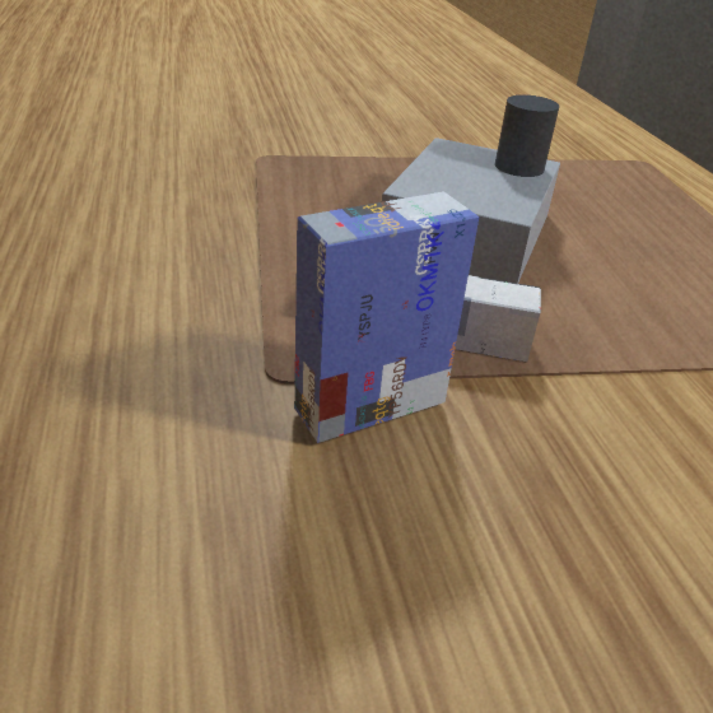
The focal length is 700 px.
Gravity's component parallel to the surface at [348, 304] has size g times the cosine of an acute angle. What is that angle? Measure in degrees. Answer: 0 deg
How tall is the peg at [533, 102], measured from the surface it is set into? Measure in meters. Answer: 0.04 meters
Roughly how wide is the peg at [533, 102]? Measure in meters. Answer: 0.03 meters
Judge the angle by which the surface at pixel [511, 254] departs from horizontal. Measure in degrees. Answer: 90 deg
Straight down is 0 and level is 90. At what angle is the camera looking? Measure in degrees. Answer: 53 deg
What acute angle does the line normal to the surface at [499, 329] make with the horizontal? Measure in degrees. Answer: 0 deg
